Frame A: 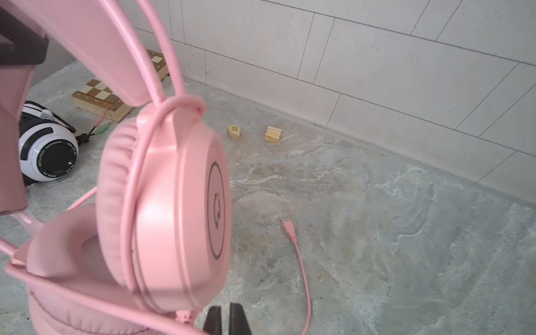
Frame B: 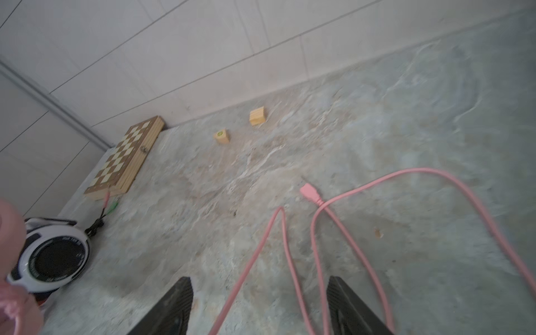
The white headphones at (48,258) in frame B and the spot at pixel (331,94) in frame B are 20.9 in apart.
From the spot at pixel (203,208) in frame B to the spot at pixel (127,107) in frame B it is 18.4 in.
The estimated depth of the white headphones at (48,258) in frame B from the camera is 11.7 in.
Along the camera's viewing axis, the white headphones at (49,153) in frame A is 13.4 in out.
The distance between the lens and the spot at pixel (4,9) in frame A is 4.4 in.
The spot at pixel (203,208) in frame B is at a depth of 12.1 in.
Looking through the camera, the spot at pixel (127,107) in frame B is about 22.2 in away.
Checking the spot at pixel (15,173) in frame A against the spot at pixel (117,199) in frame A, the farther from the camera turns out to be the spot at pixel (15,173) in frame A.
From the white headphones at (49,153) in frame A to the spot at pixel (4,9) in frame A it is 12.7 in.
